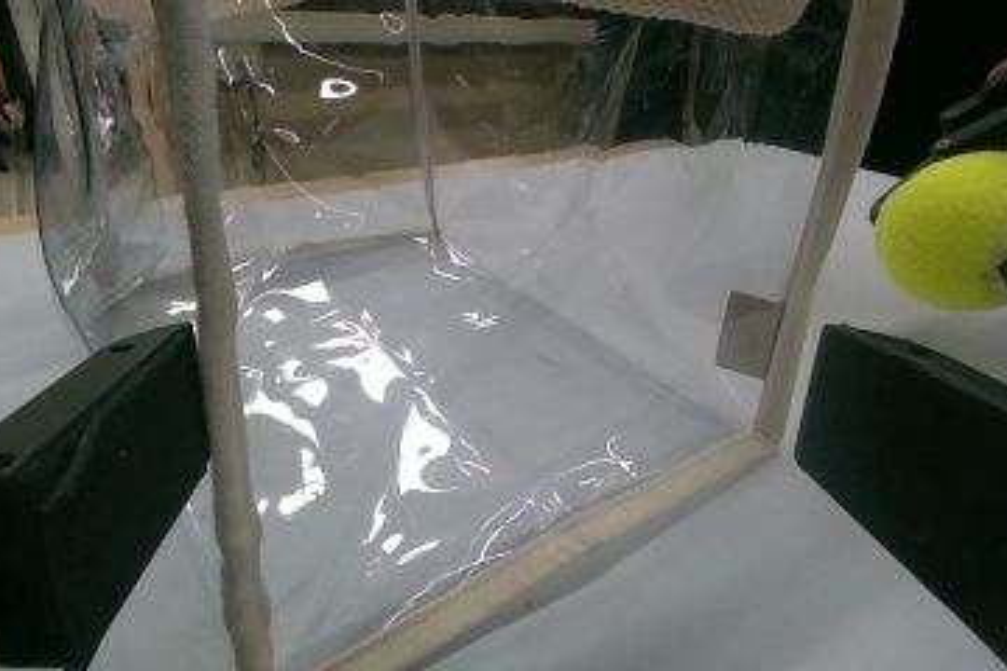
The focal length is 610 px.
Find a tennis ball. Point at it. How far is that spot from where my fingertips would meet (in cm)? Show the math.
Where the fingertips would meet: pixel (490, 346), depth ≈ 11.2 cm
Tennis ball: pixel (952, 219), depth ≈ 24.5 cm
Forward = object depth − fingertip depth = 24.5 − 11.2 = 13.3 cm
Right of the fingertips ≈ 20.0 cm
Down from the fingertips ≈ -4.9 cm
Total distance = √(forward² + right² + down²) = √(13.3² + 20.0² + (-4.9)²) = 24.5 cm
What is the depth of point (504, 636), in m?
0.16
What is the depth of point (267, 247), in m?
0.38
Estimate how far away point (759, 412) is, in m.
0.23
